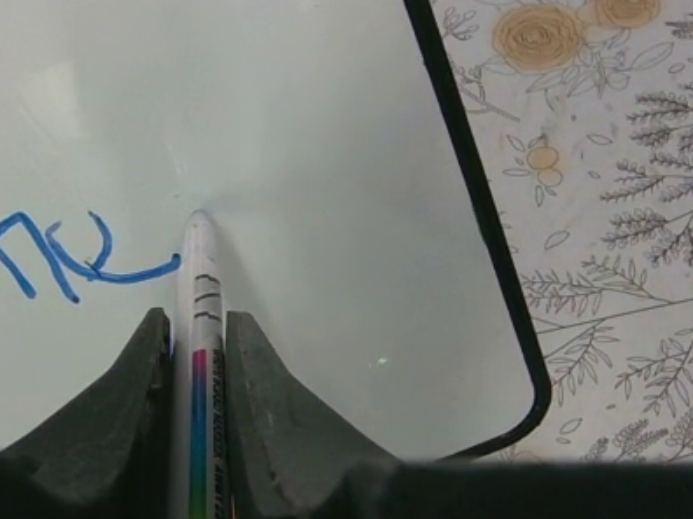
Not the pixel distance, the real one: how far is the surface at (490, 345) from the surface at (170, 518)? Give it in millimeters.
approx. 162 mm
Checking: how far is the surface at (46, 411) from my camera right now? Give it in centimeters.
approx. 22.2 cm
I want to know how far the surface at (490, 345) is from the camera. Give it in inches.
approx. 9.6 in
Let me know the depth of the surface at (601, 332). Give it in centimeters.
approx. 31.3 cm
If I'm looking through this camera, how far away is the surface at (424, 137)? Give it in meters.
approx. 0.205 m
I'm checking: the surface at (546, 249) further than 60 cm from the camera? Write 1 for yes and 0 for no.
0
